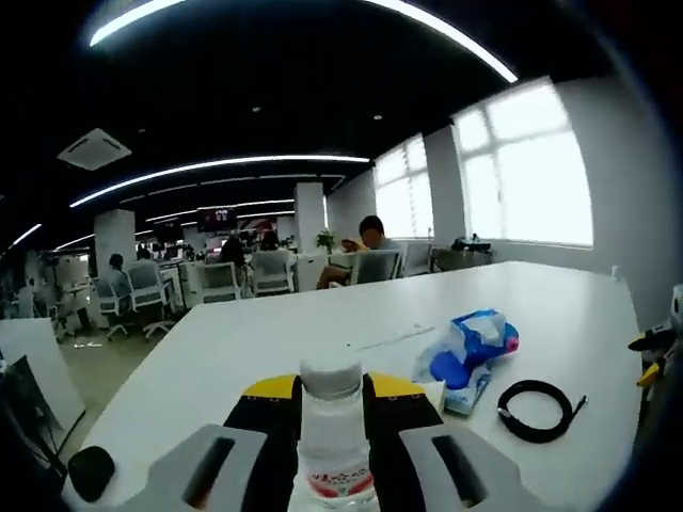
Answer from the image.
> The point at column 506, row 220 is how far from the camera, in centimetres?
Approximately 205.5 cm.
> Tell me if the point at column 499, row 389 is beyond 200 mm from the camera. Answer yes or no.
Yes
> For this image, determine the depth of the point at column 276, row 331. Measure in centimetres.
Depth: 59.1 cm.
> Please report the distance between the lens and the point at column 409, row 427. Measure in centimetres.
Looks like 6.5 cm.
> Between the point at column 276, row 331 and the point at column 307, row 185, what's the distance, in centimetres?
Close to 512.4 cm.
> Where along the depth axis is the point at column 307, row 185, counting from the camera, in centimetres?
The camera is 518.1 cm from the point at column 307, row 185.
